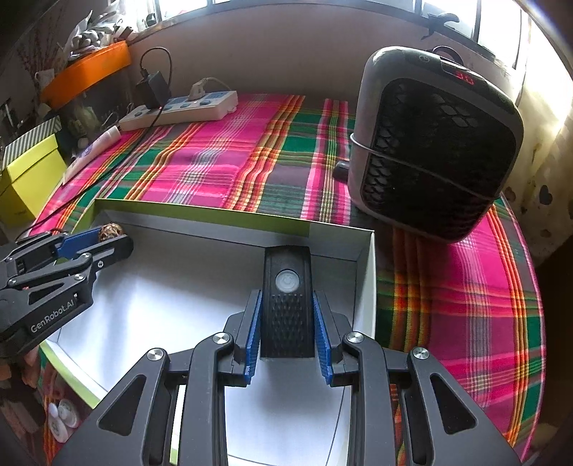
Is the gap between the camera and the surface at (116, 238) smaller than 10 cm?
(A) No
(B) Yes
A
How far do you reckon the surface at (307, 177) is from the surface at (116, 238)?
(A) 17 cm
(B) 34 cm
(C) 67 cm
A
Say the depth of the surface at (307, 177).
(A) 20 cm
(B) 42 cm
A
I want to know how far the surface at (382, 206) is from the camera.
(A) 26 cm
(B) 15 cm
B
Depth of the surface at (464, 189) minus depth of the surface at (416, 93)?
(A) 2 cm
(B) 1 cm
A
